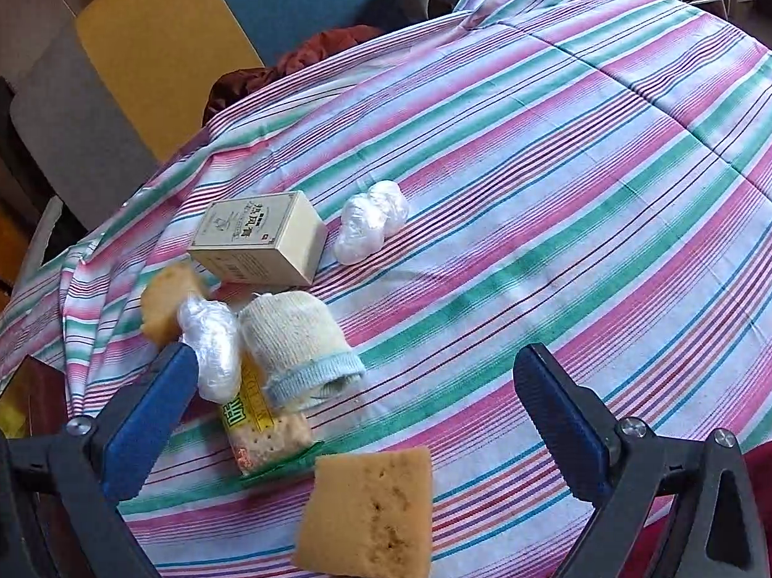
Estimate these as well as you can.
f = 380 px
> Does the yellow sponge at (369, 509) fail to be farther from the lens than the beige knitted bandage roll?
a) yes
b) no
a) yes
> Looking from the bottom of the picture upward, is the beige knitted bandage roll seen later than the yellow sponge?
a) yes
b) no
a) yes
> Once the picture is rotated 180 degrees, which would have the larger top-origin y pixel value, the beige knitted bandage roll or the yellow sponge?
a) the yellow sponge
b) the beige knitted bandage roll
b) the beige knitted bandage roll
